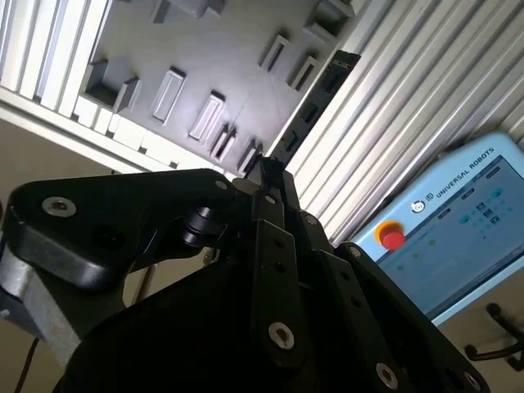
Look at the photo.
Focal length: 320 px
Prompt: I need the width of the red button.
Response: About 2.8 cm, judging by the image.

